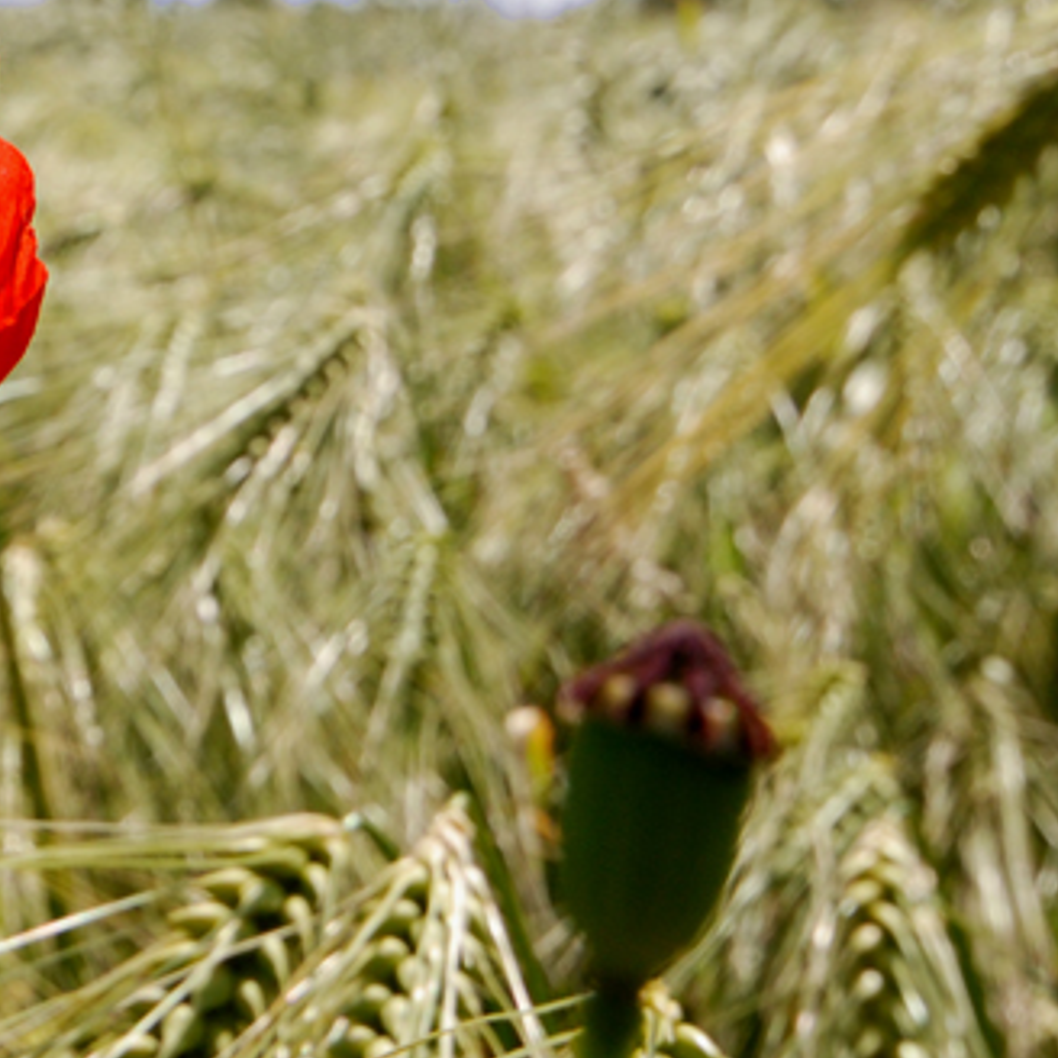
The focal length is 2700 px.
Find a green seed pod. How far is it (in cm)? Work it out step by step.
Position in the image: (653, 798)
Endpoints: (620, 985), (682, 620)
Size in pixels = sqrt((682 - 620)^2 + (985 - 620)^2) = 370 px
Actual size ≈ 2.0 cm
Depth = focal length * actual size / size in pixels = 2700 * 2.0 / 370 = 14.6 cm
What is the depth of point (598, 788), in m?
0.146
